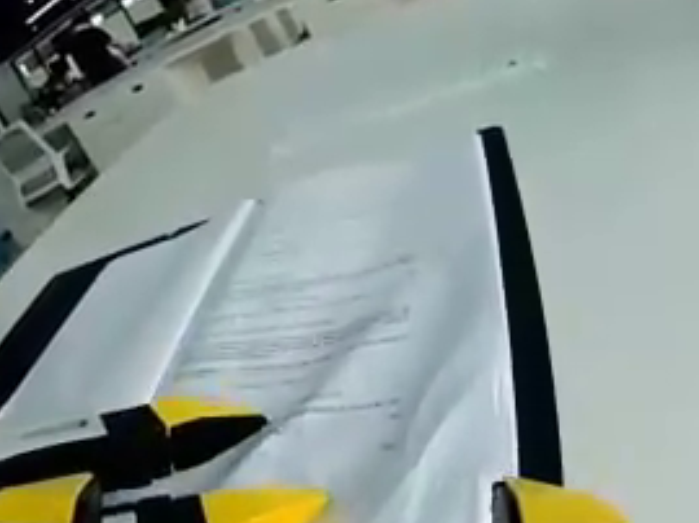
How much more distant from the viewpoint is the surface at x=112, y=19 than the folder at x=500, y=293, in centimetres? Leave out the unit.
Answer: 477.8
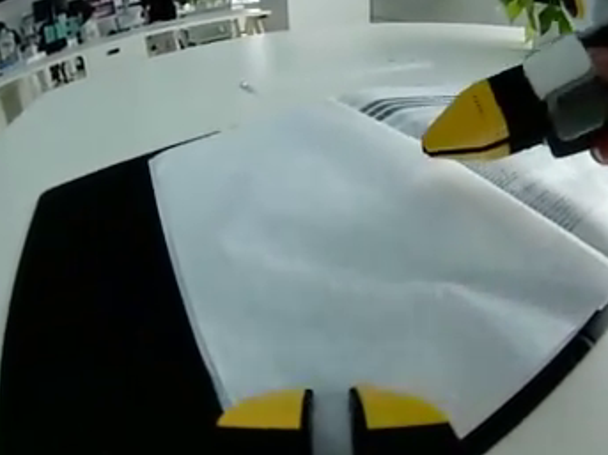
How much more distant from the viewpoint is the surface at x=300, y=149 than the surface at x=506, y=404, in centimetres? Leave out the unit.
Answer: 16.8
